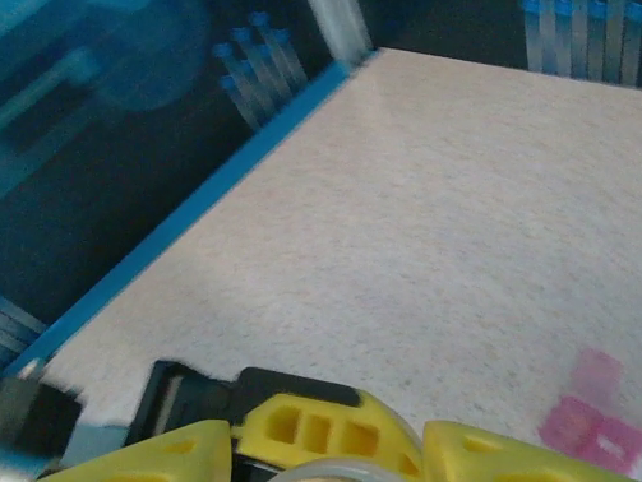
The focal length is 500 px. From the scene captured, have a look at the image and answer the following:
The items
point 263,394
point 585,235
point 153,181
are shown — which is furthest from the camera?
point 153,181

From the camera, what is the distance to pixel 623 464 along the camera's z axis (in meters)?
0.31

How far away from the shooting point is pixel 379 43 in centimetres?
80.6

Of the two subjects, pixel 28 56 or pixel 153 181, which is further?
pixel 153 181

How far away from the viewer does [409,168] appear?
597 millimetres

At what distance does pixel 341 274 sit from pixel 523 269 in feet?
0.60

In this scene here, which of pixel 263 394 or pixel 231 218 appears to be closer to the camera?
pixel 263 394

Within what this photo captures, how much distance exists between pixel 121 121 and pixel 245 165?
183 millimetres

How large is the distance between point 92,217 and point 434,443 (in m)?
0.68

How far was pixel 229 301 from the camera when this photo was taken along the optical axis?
1.882 ft

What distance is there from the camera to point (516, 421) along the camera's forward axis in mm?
373

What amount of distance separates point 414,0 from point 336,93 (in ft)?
0.54

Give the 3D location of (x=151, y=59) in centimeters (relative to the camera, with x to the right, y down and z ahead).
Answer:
(-21.9, -23.4, 65.0)

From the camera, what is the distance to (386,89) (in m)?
0.72

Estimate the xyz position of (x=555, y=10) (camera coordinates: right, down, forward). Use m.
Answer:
(0.254, -0.249, 0.545)

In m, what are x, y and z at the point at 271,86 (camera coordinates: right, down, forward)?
(-0.077, -0.240, 0.785)

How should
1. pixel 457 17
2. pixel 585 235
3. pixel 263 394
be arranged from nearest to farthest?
pixel 263 394
pixel 585 235
pixel 457 17

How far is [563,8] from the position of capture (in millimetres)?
537

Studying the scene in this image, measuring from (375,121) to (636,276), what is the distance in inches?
14.97

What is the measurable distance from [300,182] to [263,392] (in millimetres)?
523

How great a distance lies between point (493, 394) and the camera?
393mm

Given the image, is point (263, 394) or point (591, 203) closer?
point (263, 394)

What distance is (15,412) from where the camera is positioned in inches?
4.16
